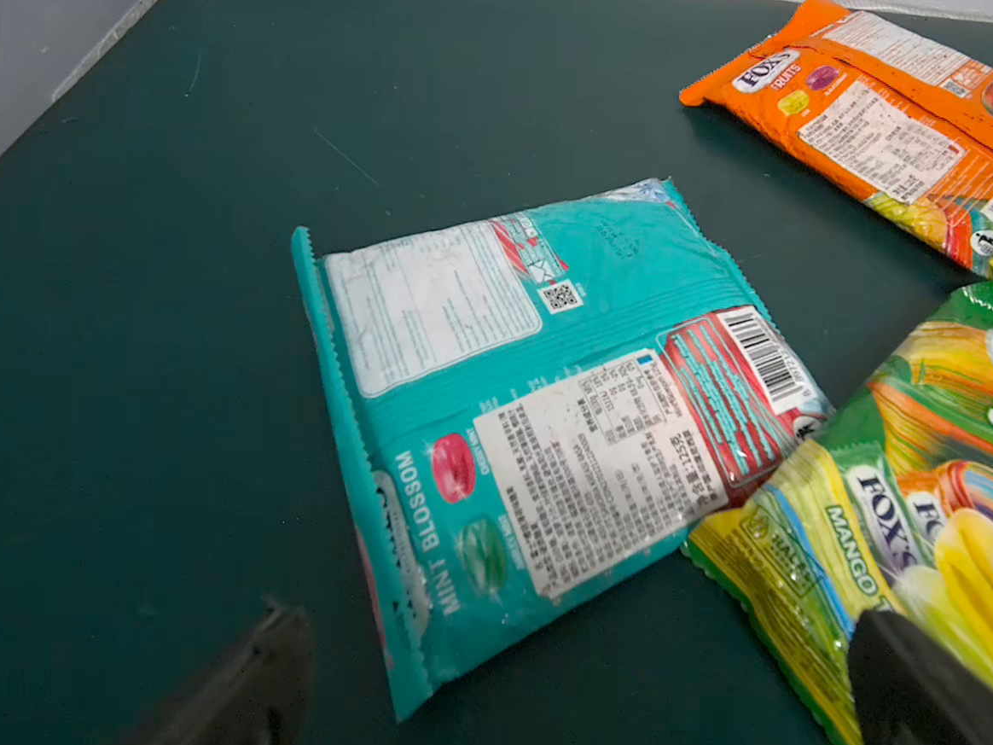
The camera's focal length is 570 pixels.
How much should the claw move across and up or down to aim at the orange packet at (928, 133), in m? Digits only. Count right and down as positive. Answer: [0.158, -0.040]
From the tips of the fingers, how far forward along the approach axis is the teal packet at (570, 389), in m? Digits only. Answer: 0.077
Relative to my fingertips, how far to the side is the teal packet at (570, 389), in m? Digits only. Use signs: + is right. Answer: -0.003
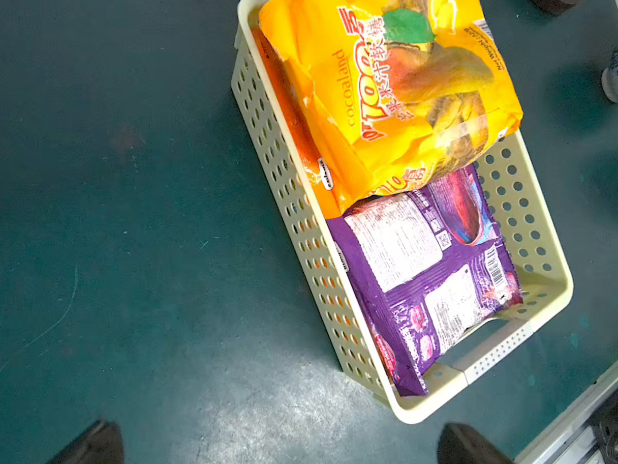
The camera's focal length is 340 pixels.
How much should the claw move across and up or down to aim at the yellow-orange candy bag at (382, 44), in m? Digits only. Positive means right and down. Answer: [0.064, -0.099]
From the tips of the fingers, how far forward along the approach axis is the purple packet at (430, 268), in m? Digits only. Answer: 0.161
Relative to my fingertips, how far to the side is the purple packet at (430, 268), in m? Digits only. Use signs: + is right. Answer: 0.112
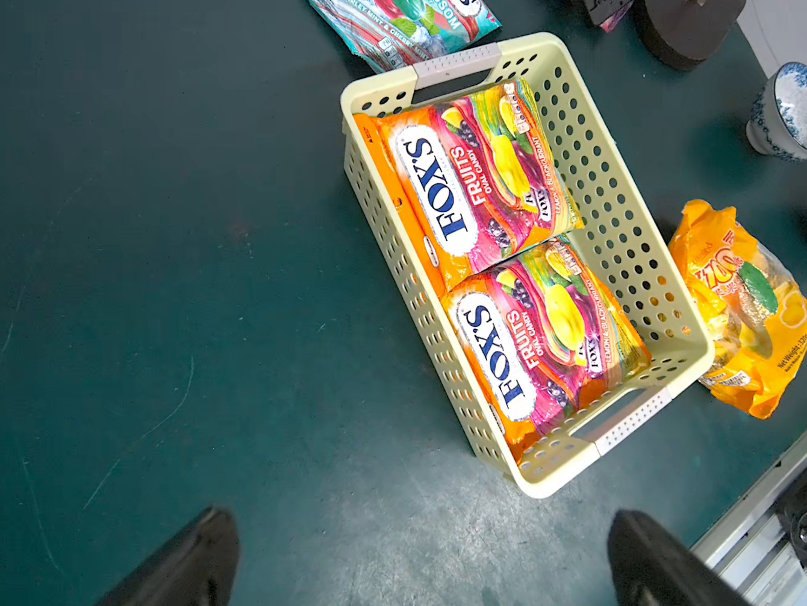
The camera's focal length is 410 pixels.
From the tips of the fingers, how far forward along the approach axis is the yellow bag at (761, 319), in m? Digits only. Answer: 0.279
Relative to my fingertips, how far to the side is the yellow bag, in m? Digits only. Use signs: + is right. Answer: 0.326
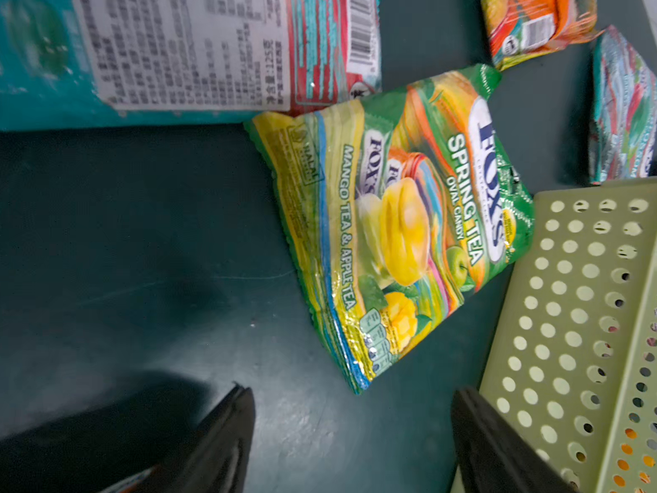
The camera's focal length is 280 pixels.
From the tips of the fingers, how far forward along the approach axis is the teal packet at (60, 64), in m? Digits only. Answer: 0.024
Relative to my fingertips, how far to the side is the teal packet at (60, 64), in m? Digits only. Count right as positive. Answer: -0.078
